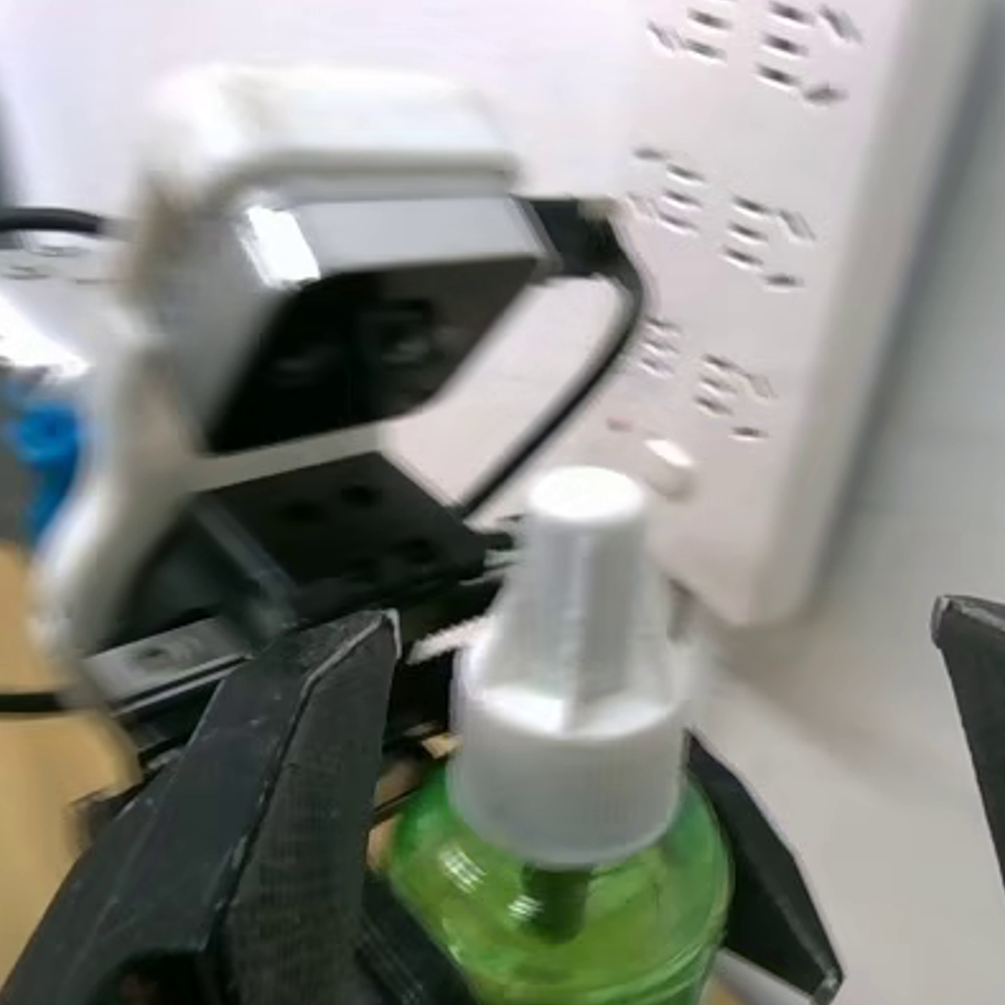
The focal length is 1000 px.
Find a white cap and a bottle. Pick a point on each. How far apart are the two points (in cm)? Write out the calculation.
White cap: pixel (571, 683), depth ≈ 11.4 cm
Bottle: pixel (566, 866), depth ≈ 12.2 cm
Gap across the image ≈ 2.4 cm
Depth gap = 12.2 - 11.4 = 0.8 cm
Straight-line distance = sqrt(gap across the image^2 + depth gap^2) = sqrt(2.4^2 + 0.8^2) = 2.5 cm
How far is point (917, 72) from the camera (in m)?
0.22
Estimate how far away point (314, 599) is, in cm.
15.5
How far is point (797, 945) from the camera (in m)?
0.15
